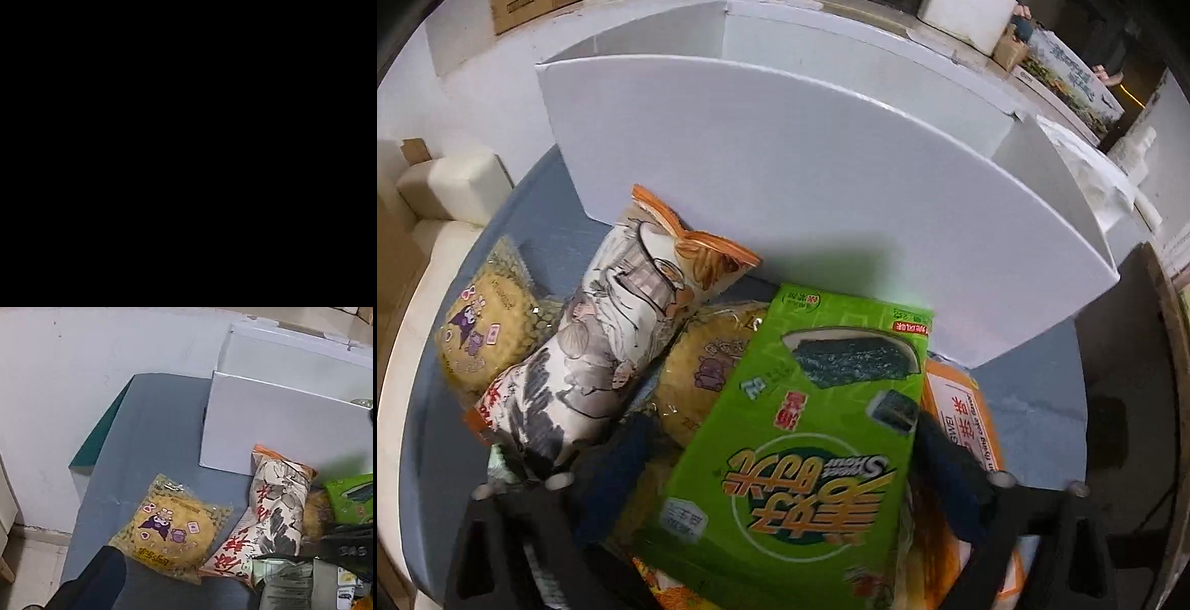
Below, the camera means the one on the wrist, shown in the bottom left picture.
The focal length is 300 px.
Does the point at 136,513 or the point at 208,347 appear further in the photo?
the point at 208,347

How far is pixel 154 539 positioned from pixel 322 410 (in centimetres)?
20.0

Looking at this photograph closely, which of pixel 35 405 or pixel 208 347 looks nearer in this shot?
pixel 208 347

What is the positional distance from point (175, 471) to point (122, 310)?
304 millimetres

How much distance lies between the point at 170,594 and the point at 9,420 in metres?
0.588

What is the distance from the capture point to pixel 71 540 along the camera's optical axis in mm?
268

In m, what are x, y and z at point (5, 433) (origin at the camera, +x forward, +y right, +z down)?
(0.640, -0.447, -0.058)

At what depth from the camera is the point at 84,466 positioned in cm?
68.5

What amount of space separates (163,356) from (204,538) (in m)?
0.360

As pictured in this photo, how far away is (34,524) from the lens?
864 mm

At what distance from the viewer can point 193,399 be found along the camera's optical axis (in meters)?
0.472

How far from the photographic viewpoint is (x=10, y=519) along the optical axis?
0.768 meters

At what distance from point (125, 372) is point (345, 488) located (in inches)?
16.49

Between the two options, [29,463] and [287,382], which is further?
[29,463]

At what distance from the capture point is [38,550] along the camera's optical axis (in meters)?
0.883

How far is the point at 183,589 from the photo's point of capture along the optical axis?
235 mm

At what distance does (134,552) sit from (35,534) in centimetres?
80.8

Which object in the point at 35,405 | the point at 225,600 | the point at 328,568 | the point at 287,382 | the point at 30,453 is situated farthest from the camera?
the point at 30,453

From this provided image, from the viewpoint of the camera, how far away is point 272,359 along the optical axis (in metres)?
0.448

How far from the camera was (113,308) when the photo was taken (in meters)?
0.460

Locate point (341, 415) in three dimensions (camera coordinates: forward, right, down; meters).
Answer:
(0.272, 0.154, -0.044)

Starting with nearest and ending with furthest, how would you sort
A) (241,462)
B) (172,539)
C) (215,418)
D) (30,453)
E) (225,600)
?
(225,600)
(172,539)
(215,418)
(241,462)
(30,453)

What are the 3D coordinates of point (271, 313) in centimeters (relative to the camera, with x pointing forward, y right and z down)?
(50.3, 14.7, -27.3)
